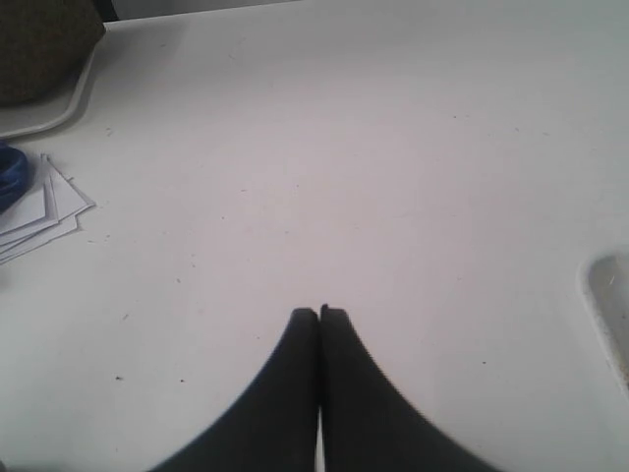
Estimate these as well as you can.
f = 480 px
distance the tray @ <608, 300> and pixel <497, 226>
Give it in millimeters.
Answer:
About 76 millimeters.
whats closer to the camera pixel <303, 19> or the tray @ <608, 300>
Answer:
The tray @ <608, 300> is nearer the lens.
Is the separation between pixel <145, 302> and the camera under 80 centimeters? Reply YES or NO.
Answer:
YES
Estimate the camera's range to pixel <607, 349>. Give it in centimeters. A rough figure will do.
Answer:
25 centimeters or so.
